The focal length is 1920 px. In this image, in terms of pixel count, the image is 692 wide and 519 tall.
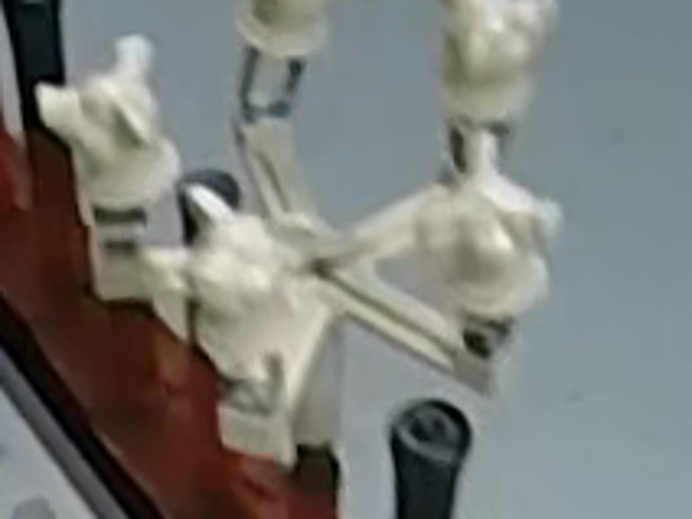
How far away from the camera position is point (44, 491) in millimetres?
670

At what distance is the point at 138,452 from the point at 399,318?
8.87 inches

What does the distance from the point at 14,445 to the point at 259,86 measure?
0.727 feet

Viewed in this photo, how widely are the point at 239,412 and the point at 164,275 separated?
0.174ft

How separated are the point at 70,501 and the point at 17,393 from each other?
0.152ft

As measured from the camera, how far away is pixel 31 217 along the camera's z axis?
0.726 metres

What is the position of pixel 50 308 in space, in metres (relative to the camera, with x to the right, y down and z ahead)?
(-0.107, 0.018, 0.695)

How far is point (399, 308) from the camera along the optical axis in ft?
1.597

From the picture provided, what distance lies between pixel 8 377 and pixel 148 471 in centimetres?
6.2

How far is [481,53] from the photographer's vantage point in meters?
0.462

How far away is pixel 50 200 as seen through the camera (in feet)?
2.398

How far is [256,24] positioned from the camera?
1.587 ft

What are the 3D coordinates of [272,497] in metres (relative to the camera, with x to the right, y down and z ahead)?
(-0.024, 0.079, 0.636)

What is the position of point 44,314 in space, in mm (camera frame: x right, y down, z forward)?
(-109, 20, 692)

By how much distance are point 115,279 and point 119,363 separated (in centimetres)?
19.7

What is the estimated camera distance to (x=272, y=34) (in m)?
0.486

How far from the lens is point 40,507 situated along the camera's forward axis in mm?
667

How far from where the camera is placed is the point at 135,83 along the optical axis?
0.450 metres
